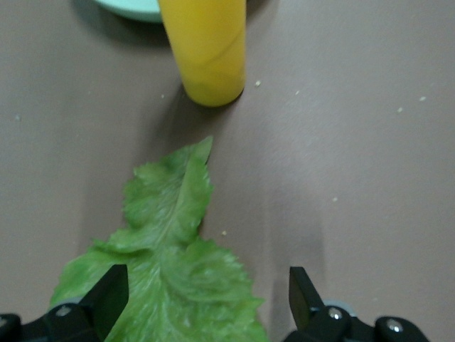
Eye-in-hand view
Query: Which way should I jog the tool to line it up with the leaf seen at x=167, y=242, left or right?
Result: left
